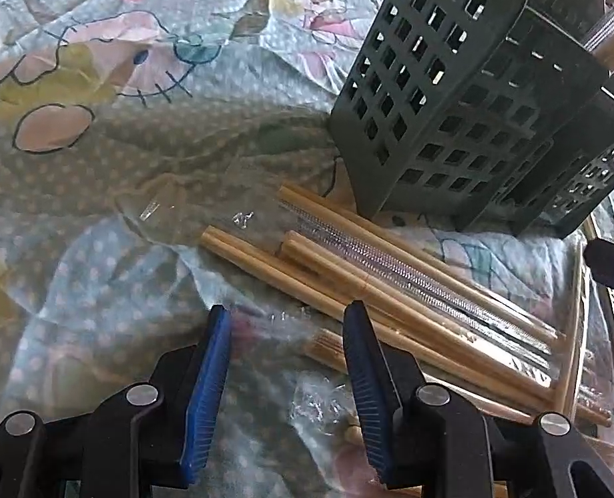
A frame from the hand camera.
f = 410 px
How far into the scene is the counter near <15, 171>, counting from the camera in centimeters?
Roughly 11.3 cm.
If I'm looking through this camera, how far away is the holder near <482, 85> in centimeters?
Roughly 11.9 cm.
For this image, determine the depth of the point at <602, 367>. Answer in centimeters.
Roughly 18.5 cm.
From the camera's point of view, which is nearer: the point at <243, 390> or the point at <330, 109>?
The point at <243, 390>.
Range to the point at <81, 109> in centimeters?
Roughly 13.7 cm.
